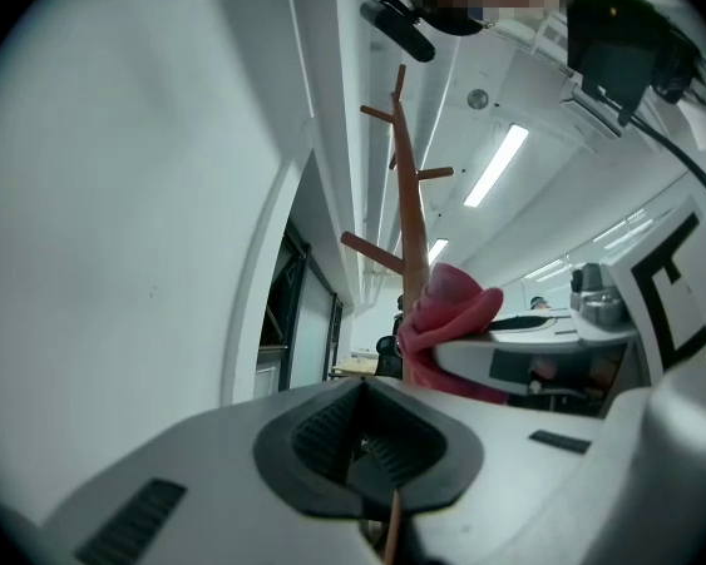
Operator: For my depth test, please say which of the point at (453,182) and the point at (329,342) is the farther object.
Robot: point at (329,342)
Operator: I want the one farther from the camera, the point at (342,417) or the point at (359,276).
Robot: point at (359,276)
Operator: Work out how far the point at (276,315) is from the camera's viewpoint. Use feet. A rough figure will do. Leave out the unit.
Robot: 4
Operator: Given the point at (297,399) and the point at (350,345), return the one farther from the camera.
Robot: point at (350,345)
Operator: Next, the distance between the point at (342,417) and the point at (350,345). Use feet. A rough figure will do. Leave out the unit.
Robot: 12
